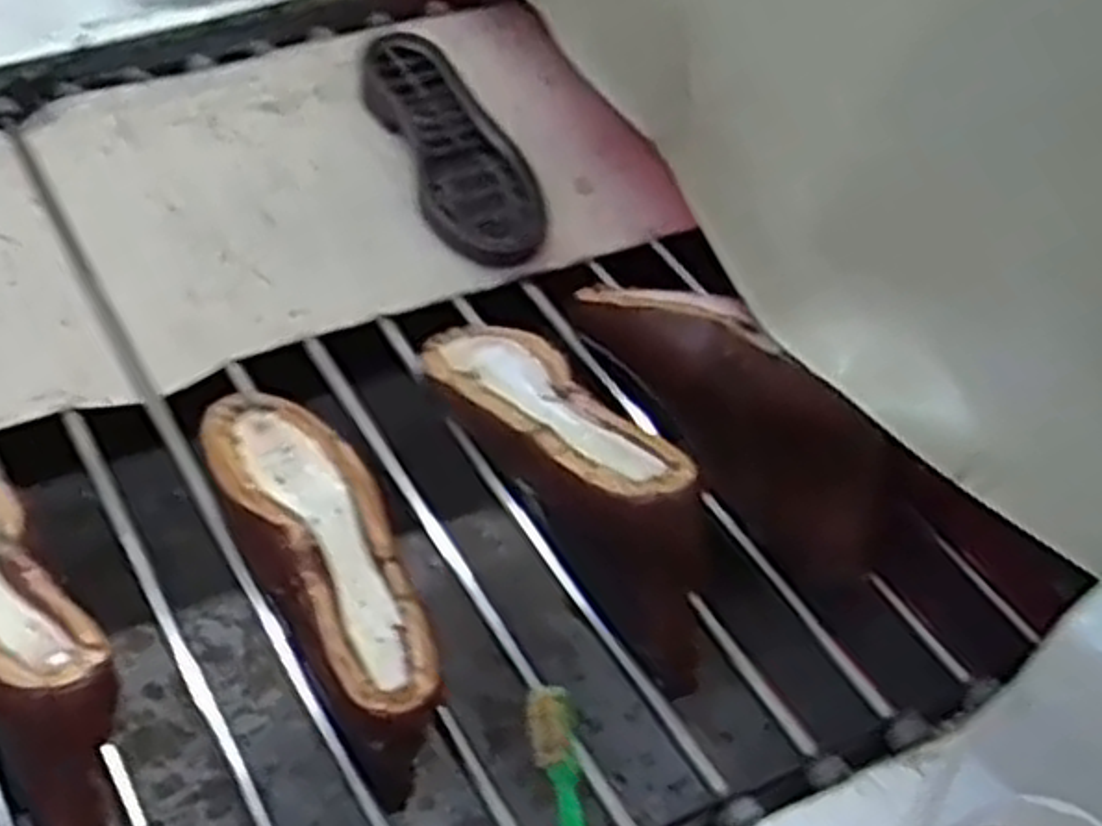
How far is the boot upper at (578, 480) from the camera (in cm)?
74.4
